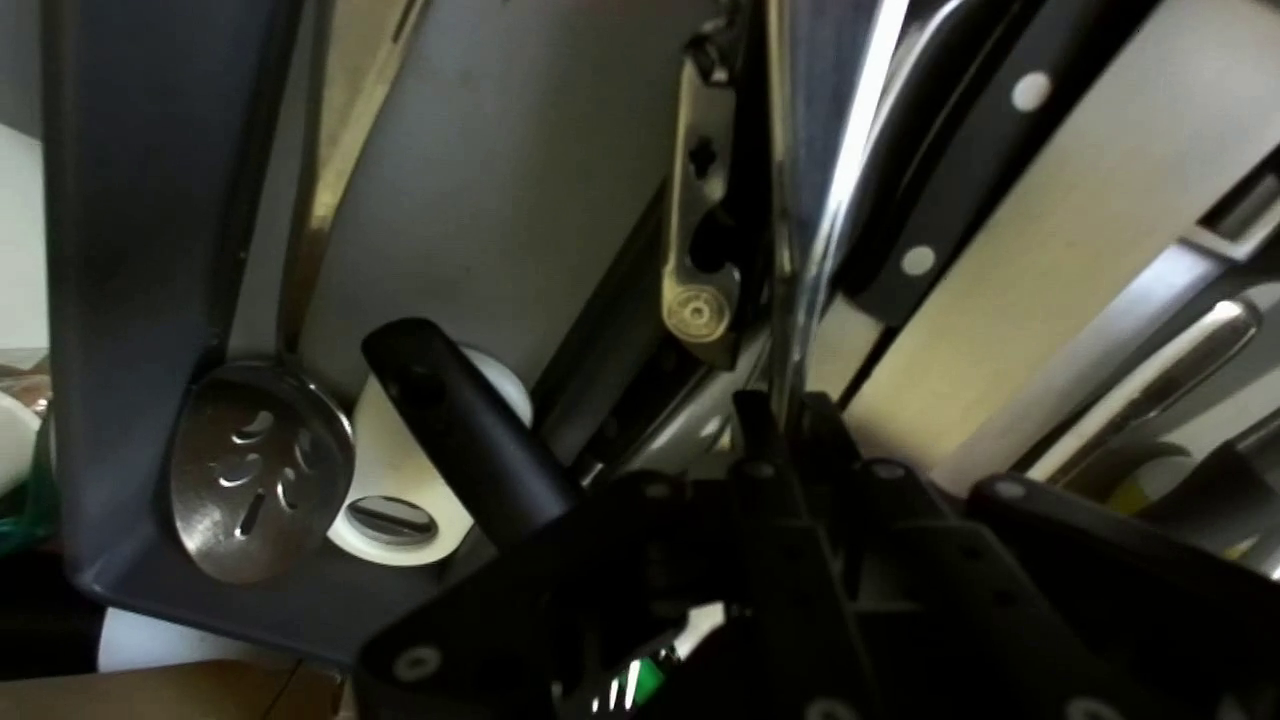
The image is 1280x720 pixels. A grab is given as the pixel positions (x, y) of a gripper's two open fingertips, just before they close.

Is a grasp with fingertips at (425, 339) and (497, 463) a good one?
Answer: No

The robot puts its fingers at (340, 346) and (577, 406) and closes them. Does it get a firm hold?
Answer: Yes

